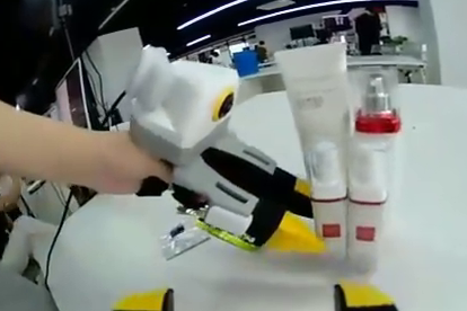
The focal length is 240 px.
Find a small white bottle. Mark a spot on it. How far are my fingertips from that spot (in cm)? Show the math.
Where the fingertips would meet: at (273, 279), depth ≈ 12.8 cm
Small white bottle: at (325, 161), depth ≈ 15.5 cm
Ahead = object depth − fingertip depth = 15.5 − 12.8 = 2.7 cm
Right of the fingertips ≈ 3.7 cm
Down from the fingertips ≈ -7.0 cm
Total distance = √(ahead² + right² + down²) = √(2.7² + 3.7² + (-7.0)²) = 8.4 cm
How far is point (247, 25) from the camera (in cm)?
480.8
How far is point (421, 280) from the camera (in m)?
0.156
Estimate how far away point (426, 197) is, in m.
0.239
